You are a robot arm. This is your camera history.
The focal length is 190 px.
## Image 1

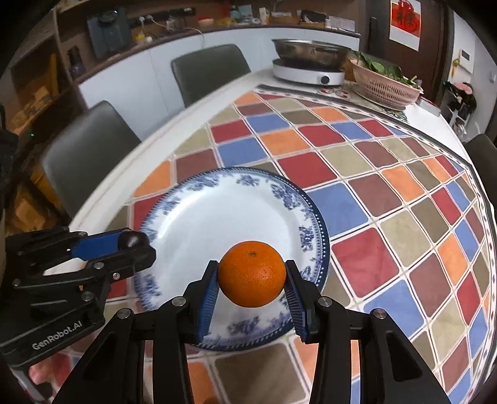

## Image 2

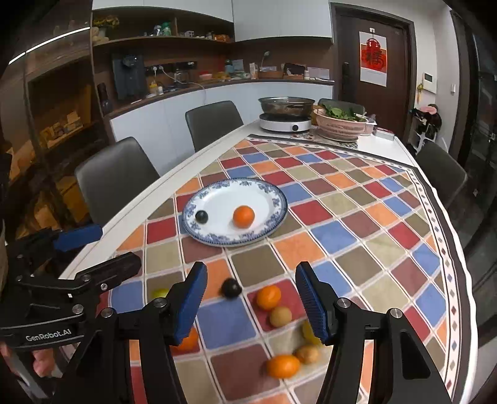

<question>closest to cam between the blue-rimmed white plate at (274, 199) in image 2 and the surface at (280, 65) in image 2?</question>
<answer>blue-rimmed white plate at (274, 199) in image 2</answer>
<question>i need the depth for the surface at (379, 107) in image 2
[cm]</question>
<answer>160</answer>
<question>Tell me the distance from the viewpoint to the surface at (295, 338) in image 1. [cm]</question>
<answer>14</answer>
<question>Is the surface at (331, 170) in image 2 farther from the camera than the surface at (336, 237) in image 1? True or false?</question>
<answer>true</answer>
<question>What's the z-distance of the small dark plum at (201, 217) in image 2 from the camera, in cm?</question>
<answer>36</answer>
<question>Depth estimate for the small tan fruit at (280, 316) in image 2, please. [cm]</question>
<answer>20</answer>
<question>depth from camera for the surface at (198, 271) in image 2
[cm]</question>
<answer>10</answer>
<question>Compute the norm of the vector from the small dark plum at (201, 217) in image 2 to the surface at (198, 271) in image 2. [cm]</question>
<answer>27</answer>
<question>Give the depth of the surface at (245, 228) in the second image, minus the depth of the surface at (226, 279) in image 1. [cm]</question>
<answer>24</answer>
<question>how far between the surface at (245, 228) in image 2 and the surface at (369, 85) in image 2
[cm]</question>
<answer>232</answer>
